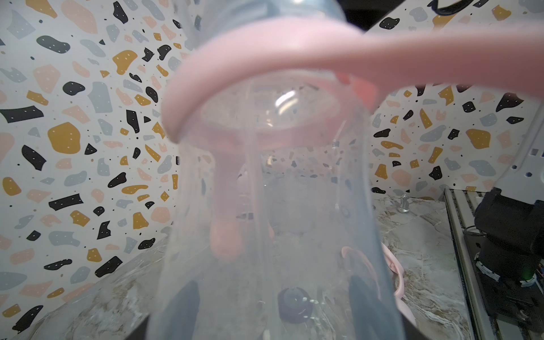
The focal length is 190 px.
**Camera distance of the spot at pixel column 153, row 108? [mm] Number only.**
577

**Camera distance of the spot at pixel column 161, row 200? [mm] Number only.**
620

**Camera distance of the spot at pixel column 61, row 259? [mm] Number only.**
442

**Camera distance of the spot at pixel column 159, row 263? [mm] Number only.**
509

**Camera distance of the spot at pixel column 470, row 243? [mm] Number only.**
412

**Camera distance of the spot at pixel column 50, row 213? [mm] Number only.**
422

